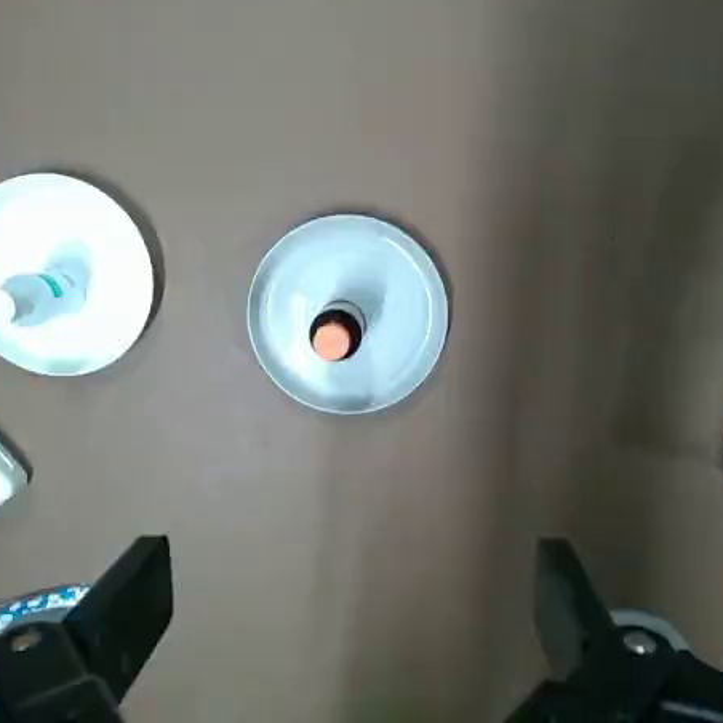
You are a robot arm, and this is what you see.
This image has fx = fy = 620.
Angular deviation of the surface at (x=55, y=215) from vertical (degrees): 85 deg
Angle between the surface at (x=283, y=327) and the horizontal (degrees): 7 deg
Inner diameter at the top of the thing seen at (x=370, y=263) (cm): 17.1 centimetres
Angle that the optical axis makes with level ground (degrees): 78 deg
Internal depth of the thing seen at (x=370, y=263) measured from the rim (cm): 1.2 centimetres
